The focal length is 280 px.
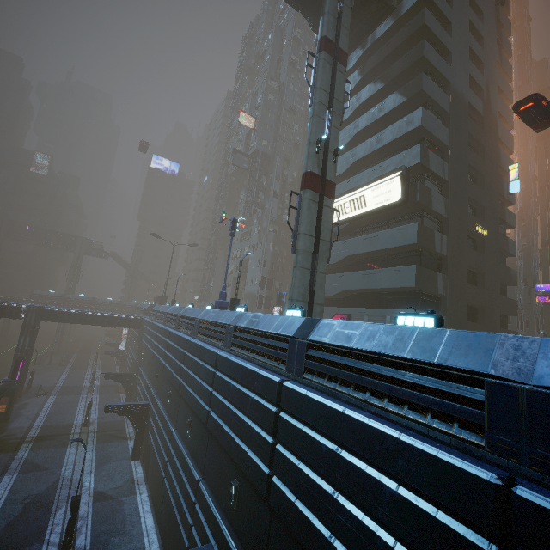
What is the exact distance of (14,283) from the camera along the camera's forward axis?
78.2 m

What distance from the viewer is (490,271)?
2420cm

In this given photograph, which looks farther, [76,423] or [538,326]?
[538,326]

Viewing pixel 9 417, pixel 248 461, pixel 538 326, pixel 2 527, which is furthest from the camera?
pixel 538 326

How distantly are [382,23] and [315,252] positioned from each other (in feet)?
85.3

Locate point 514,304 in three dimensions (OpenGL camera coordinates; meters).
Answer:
(22.98, -2.85, -26.41)

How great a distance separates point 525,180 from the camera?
138 ft

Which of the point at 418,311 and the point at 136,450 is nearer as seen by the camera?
the point at 418,311

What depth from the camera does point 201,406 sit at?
47.9 feet

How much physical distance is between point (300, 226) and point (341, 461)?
10.9m

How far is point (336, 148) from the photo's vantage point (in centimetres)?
1620

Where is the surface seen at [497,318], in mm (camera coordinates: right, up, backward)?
(19552, -3820, -24203)

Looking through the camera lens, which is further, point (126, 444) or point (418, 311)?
point (126, 444)

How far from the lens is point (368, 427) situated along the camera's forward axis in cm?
604

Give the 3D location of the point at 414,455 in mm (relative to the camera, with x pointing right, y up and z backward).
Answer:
(2597, -3364, -5113)

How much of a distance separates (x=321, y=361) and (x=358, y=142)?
985 inches

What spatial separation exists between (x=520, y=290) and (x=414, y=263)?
28.1 m

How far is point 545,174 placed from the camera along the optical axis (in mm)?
44094

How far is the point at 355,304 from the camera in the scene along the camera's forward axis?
2386cm

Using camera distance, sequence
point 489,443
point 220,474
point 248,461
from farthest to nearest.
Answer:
1. point 220,474
2. point 248,461
3. point 489,443

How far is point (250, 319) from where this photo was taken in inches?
533

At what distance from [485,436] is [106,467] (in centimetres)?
2902

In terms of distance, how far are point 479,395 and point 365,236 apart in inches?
743
